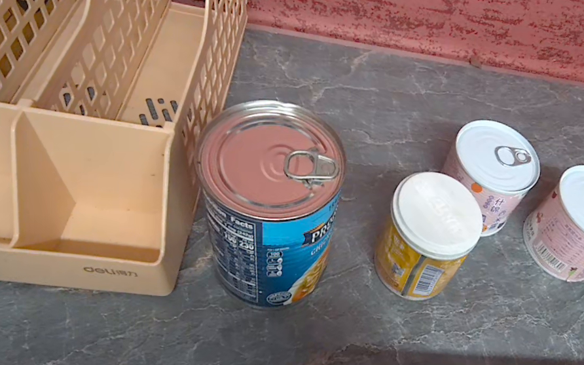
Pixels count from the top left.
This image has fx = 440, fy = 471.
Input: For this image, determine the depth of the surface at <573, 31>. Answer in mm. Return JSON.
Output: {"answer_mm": 508}
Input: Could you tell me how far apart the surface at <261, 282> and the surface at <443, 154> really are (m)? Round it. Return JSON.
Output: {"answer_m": 0.24}
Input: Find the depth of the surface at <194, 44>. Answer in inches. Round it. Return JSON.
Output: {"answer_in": 19}
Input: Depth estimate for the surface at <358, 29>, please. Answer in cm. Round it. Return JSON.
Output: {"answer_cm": 55}
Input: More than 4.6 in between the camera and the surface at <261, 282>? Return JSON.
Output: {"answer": true}
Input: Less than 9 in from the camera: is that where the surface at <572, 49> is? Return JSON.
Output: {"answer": false}
